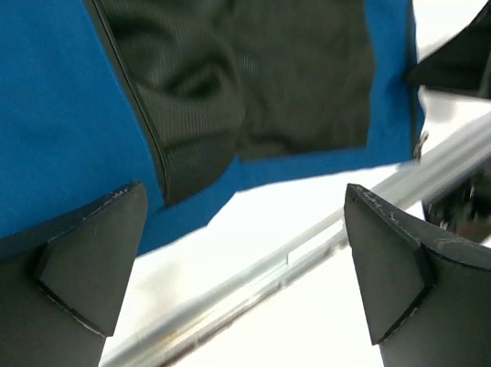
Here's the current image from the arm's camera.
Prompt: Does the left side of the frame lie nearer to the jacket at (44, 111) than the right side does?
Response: yes

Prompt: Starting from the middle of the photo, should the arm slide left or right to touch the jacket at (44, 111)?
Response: left

